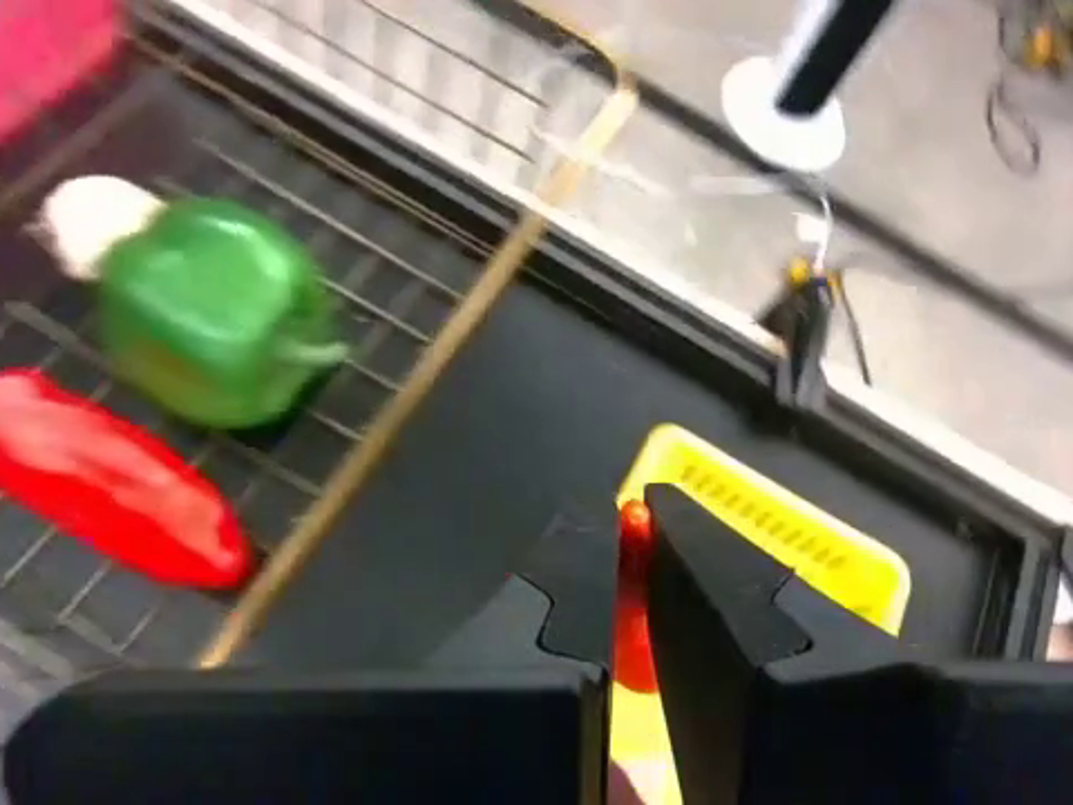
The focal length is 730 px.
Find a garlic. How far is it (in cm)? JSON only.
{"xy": [97, 209], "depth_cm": 29.1}
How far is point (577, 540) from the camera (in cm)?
8.4
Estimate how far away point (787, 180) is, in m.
1.598
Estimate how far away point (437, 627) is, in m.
0.292
